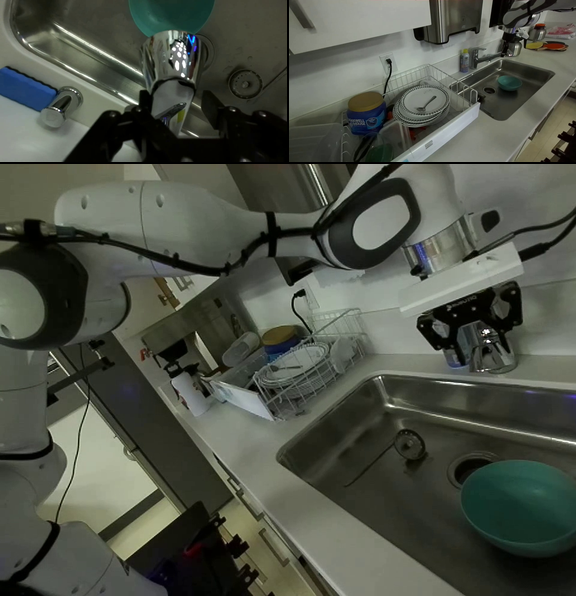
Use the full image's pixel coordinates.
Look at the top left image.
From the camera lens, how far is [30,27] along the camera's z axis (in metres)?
0.334

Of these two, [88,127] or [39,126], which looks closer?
[39,126]

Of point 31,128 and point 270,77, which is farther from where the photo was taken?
point 270,77

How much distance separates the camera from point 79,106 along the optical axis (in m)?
0.340

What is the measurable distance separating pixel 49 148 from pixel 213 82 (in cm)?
42.6

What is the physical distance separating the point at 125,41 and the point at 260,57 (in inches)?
14.13

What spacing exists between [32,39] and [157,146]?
356 millimetres

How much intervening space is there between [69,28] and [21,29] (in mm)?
115

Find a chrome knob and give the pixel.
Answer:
(60, 107)

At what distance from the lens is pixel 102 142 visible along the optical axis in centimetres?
8.8

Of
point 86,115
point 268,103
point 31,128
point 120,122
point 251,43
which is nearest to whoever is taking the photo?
point 120,122

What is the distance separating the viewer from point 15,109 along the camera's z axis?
0.314 m

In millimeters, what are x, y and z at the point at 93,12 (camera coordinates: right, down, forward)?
(-129, -172, 410)

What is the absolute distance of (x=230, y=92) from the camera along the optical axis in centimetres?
48.2

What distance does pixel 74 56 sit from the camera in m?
0.374

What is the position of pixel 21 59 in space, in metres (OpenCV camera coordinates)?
(-0.233, -0.042, 0.309)

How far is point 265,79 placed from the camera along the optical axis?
0.460m

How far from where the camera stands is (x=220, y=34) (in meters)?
0.417
